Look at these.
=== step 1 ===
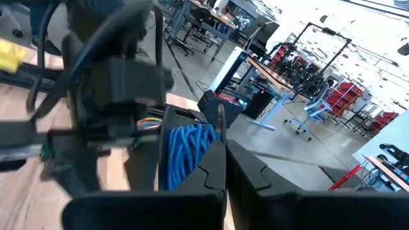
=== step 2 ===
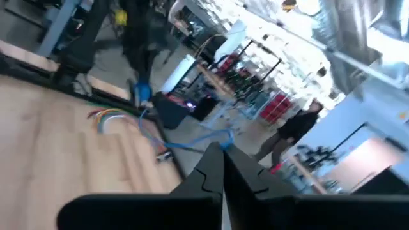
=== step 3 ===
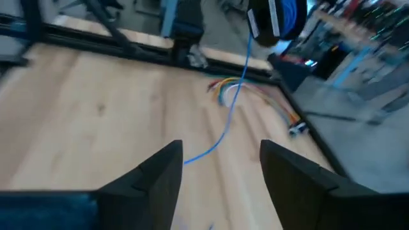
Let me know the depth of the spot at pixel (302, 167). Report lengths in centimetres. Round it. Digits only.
7

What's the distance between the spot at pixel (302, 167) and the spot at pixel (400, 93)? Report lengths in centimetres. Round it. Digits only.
484

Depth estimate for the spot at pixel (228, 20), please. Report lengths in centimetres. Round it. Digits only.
397

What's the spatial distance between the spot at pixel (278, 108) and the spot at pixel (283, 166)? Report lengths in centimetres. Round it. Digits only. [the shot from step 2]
166

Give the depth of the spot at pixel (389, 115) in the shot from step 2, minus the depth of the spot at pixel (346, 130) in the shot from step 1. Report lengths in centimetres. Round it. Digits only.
-176

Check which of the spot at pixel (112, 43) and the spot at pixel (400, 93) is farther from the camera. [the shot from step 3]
spot at pixel (400, 93)

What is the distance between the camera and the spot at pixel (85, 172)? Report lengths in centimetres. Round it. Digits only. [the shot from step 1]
17

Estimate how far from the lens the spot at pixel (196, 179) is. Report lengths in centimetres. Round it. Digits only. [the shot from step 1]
6

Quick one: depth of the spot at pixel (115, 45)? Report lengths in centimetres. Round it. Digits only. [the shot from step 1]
16

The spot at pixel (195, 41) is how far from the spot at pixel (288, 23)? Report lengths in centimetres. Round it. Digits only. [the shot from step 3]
39

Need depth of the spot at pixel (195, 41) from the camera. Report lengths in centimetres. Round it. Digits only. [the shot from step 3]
58

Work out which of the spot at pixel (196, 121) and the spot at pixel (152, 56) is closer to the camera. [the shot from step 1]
spot at pixel (196, 121)

